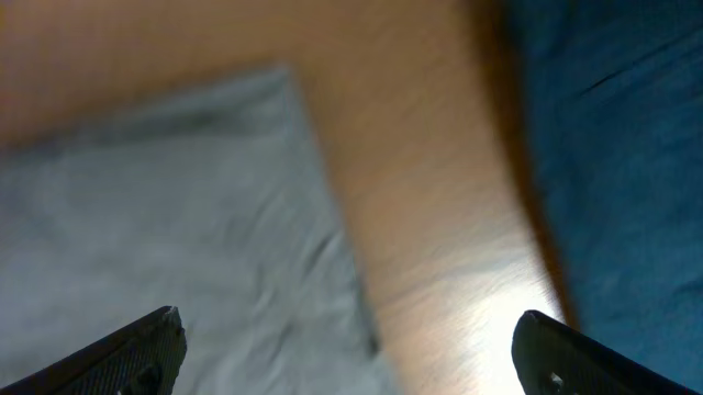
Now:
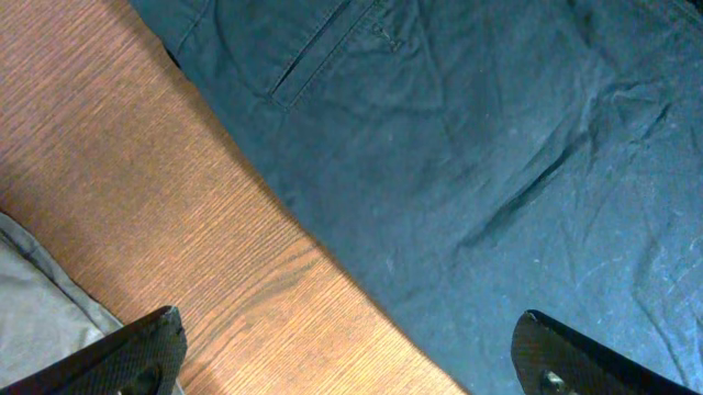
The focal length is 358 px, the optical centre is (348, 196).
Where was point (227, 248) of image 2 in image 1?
[439, 219]
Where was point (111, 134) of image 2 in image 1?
[381, 87]
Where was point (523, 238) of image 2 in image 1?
out of view
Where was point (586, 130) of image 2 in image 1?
out of view
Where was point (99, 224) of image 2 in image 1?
[342, 159]
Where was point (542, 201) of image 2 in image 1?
out of view
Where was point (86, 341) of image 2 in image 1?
[290, 259]
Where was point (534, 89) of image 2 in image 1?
out of view
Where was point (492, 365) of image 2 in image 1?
out of view
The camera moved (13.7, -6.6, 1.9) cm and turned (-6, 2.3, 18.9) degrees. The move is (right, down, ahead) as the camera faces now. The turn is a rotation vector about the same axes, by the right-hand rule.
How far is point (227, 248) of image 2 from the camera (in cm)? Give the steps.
Same point in image 1: (439, 219)
Lens distortion: small
Without the rotation = (439, 219) rotated by (6, -2.3, -18.9) degrees = (421, 154)
Disparity in x = 421 - 227 = 194 px
Pixels from centre = 421 - 348 = 73 px
Depth = (focal length × move right - pixels from centre × move ahead) / disparity = (358 × 13.7 - 73 × 1.9) / 194 = (4904.6 - 138.7) / 194 = 4765.9 / 194 = 24.6 cm
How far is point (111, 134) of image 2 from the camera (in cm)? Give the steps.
Same point in image 1: (381, 87)
Lens distortion: small
Without the rotation = (381, 87) rotated by (6, -2.3, -18.9) degrees = (323, 43)
Disparity in x = 323 - 111 = 212 px
Pixels from centre = 323 - 348 = -25 px
Depth = (focal length × move right - pixels from centre × move ahead) / disparity = (358 × 13.7 - (-25) × 1.9) / 212 = (4904.6 - (-47.5)) / 212 = 4952.1 / 212 = 23.4 cm
